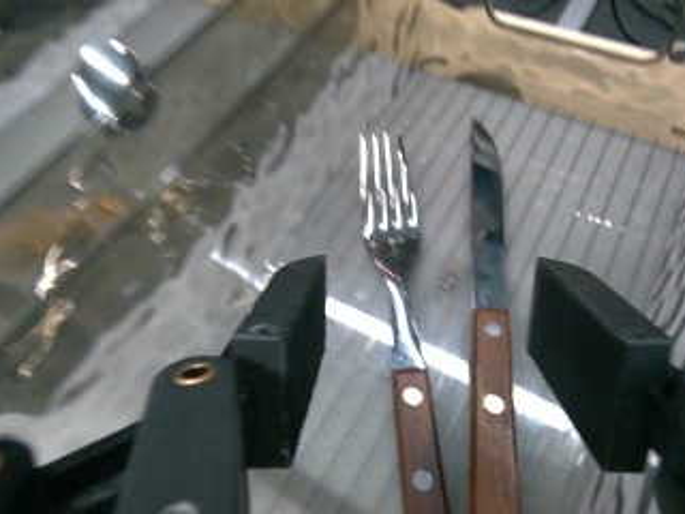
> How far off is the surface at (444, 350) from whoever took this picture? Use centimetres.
Approximately 17.9 centimetres.
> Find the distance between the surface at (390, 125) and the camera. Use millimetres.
Roughly 240 millimetres.
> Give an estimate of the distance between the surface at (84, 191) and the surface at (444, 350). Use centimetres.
They're about 13.9 centimetres apart.
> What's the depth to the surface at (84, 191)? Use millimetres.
Its depth is about 161 millimetres.
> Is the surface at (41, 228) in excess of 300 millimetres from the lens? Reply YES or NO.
NO
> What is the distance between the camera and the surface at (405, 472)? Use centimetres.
Roughly 14.7 centimetres.
